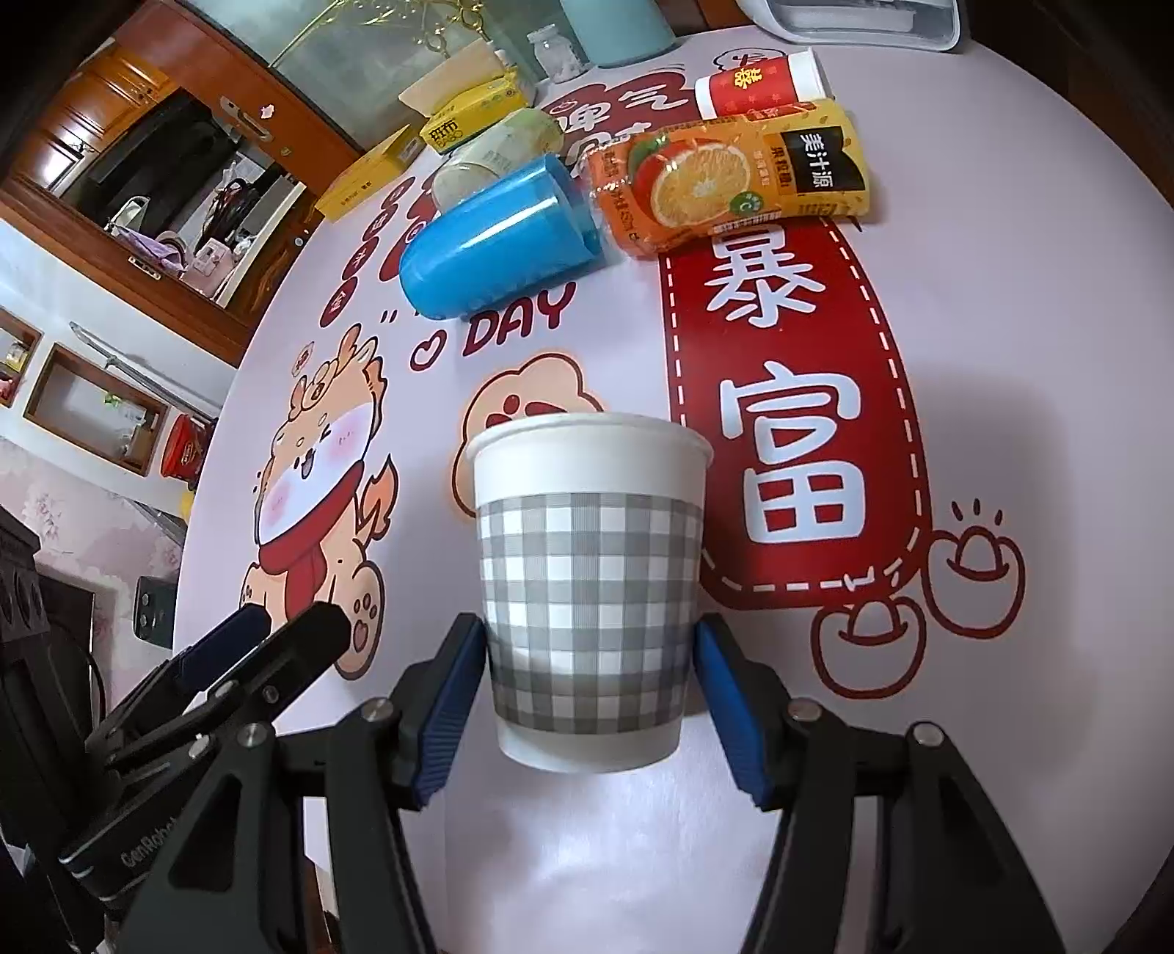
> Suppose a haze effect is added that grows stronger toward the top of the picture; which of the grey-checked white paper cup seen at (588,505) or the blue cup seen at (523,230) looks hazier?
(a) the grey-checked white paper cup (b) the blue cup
(b) the blue cup
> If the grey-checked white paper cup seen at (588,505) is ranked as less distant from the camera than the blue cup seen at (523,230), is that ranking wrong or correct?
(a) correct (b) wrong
(a) correct
